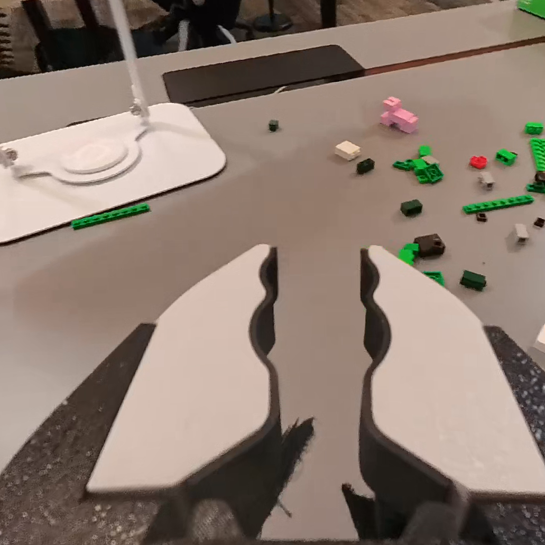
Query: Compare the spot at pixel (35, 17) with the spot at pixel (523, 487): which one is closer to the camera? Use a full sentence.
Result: Between the spot at pixel (35, 17) and the spot at pixel (523, 487), the one closer to the camera is the spot at pixel (523, 487).
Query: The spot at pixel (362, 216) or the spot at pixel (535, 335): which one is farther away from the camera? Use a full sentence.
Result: Measured from the camera, the farther of the spot at pixel (362, 216) and the spot at pixel (535, 335) is the spot at pixel (362, 216).
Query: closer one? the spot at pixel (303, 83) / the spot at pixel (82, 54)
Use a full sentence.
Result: Out of the spot at pixel (303, 83) and the spot at pixel (82, 54), closest to the camera is the spot at pixel (303, 83).
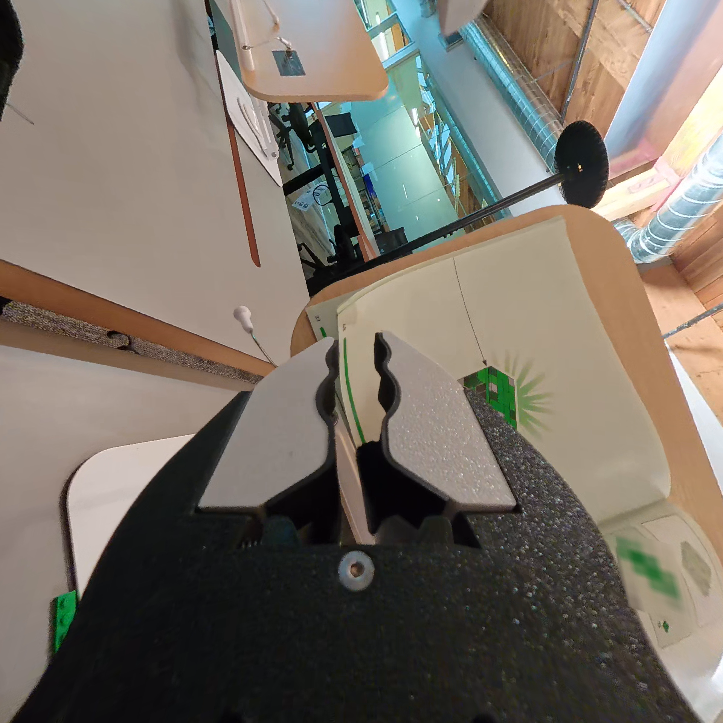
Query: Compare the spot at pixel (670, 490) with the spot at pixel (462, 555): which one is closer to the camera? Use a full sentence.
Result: Between the spot at pixel (670, 490) and the spot at pixel (462, 555), the one closer to the camera is the spot at pixel (462, 555).
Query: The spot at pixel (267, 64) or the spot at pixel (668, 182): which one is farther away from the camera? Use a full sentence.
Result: Measured from the camera, the farther of the spot at pixel (267, 64) and the spot at pixel (668, 182) is the spot at pixel (668, 182).
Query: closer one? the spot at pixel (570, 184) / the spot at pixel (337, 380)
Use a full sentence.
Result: Out of the spot at pixel (570, 184) and the spot at pixel (337, 380), closest to the camera is the spot at pixel (337, 380).
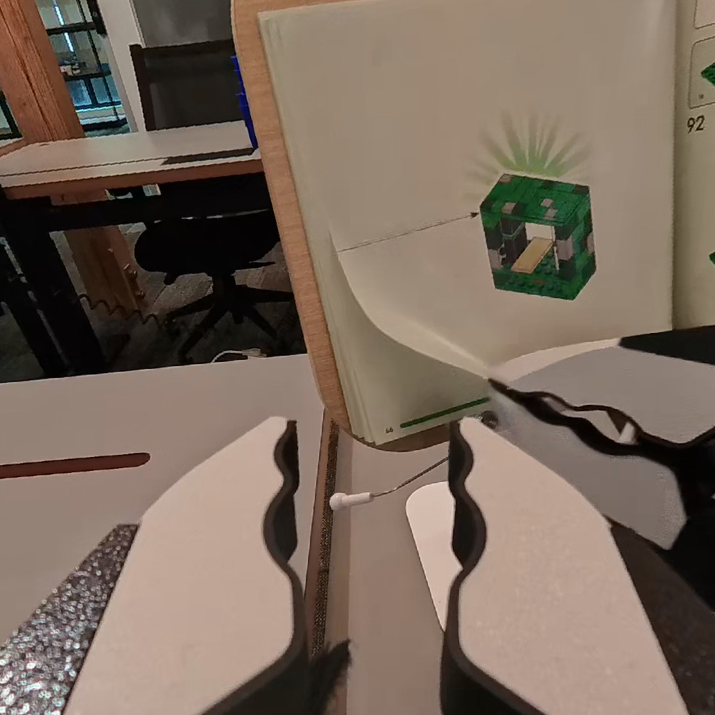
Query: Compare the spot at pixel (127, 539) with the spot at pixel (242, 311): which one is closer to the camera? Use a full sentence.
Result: Between the spot at pixel (127, 539) and the spot at pixel (242, 311), the one closer to the camera is the spot at pixel (127, 539).
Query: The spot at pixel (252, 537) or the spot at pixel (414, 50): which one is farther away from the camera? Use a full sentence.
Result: Measured from the camera, the farther of the spot at pixel (252, 537) and the spot at pixel (414, 50) is the spot at pixel (414, 50).
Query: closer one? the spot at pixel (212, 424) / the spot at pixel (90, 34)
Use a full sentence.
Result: Out of the spot at pixel (212, 424) and the spot at pixel (90, 34), closest to the camera is the spot at pixel (212, 424).
